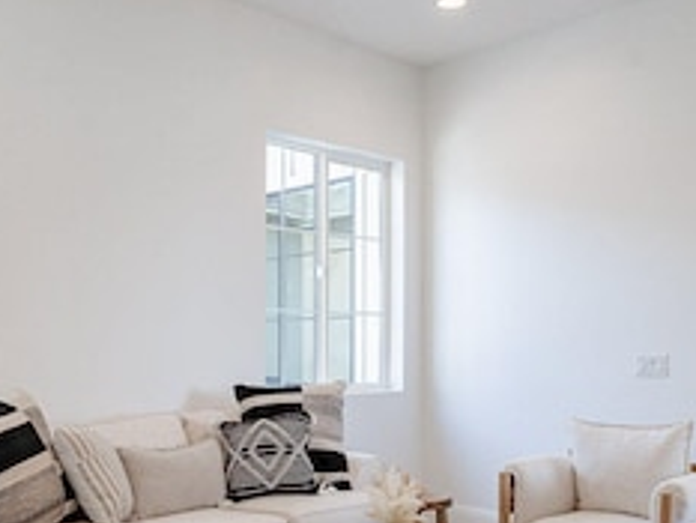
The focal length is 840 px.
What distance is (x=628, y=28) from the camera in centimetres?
495

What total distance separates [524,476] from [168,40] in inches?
108

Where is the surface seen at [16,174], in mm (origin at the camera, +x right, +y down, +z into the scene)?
(-1480, -376, 3665)

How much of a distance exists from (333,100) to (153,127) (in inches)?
53.9

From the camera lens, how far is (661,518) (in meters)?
3.25

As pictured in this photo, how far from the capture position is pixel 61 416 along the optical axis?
370 centimetres

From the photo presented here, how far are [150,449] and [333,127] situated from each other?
99.0 inches

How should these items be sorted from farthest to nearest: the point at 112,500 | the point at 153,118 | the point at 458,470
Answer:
the point at 458,470 → the point at 153,118 → the point at 112,500

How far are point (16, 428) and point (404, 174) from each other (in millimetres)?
3386

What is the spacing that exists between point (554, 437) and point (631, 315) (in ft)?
2.82

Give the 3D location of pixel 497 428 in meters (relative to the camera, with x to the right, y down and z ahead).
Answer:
(0.91, 1.06, 5.31)

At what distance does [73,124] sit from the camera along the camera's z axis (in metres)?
3.91

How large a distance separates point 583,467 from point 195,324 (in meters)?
2.02

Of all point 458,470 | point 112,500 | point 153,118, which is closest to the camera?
point 112,500

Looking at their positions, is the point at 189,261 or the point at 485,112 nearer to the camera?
the point at 189,261

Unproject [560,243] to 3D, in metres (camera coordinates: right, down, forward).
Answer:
(1.22, -0.08, 5.14)

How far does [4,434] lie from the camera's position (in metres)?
2.95

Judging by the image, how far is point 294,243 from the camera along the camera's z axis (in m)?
5.16

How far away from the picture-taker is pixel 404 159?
18.8 feet

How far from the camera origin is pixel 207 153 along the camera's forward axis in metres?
4.51

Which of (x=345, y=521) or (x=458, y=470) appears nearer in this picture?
(x=345, y=521)

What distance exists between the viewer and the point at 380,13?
16.2ft

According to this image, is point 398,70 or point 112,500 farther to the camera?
point 398,70
